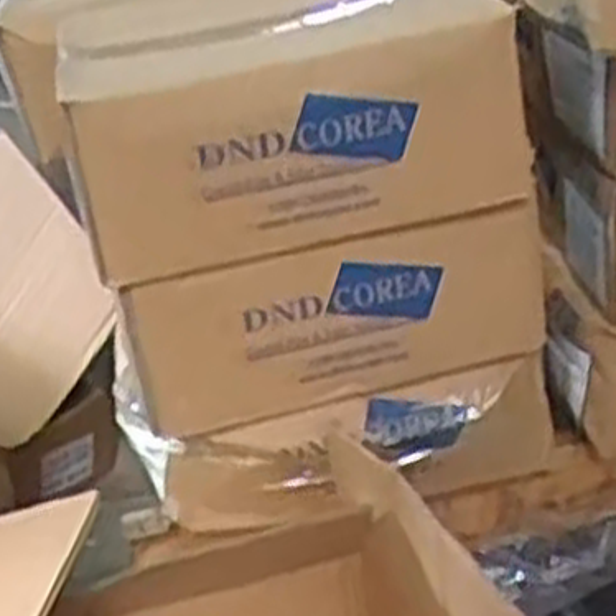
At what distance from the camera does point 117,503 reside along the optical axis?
1304 millimetres

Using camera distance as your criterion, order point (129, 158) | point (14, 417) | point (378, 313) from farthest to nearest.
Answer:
point (14, 417) > point (378, 313) > point (129, 158)

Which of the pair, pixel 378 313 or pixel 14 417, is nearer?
pixel 378 313

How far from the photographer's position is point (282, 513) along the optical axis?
1.017m

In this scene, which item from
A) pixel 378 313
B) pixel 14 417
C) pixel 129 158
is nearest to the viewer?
pixel 129 158

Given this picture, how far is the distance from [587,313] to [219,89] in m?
0.427

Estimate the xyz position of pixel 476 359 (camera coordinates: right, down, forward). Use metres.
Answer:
(0.130, 0.040, 1.004)

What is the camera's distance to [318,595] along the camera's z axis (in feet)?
3.414

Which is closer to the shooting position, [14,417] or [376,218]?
[376,218]

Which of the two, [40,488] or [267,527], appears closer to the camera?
[267,527]

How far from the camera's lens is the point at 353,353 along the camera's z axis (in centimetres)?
96.2

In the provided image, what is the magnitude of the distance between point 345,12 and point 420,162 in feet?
0.476

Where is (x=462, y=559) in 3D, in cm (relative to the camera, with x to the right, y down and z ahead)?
(9.7, 15.9, 82.6)

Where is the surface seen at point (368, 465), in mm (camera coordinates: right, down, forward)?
(43, 113, 934)

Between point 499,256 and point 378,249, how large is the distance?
0.334 feet

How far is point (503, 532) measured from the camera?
1109mm

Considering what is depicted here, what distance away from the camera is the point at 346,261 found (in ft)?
3.040

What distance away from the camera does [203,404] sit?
95.5cm

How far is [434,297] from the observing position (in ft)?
3.146

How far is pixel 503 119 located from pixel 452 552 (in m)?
0.291

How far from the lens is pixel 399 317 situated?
37.74 inches

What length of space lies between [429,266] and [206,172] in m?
0.188

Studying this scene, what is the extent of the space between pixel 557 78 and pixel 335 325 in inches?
10.96
